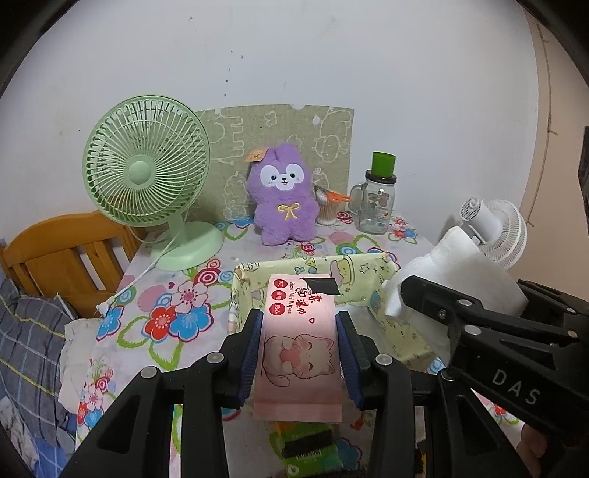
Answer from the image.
Question: From this photo, how wide is the purple plush rabbit @ 281,194? Reply in plain English.
Answer: I'd put it at 12.8 cm.

Question: Need to know the nearer one: the green desk fan @ 147,172 or the purple plush rabbit @ 281,194. Reply in plain English.
Answer: It looks like the green desk fan is nearer.

Question: What's the z-distance of the yellow fabric basket @ 368,272 from the camera? Reply in plain English.
Answer: Its depth is about 28.9 cm.

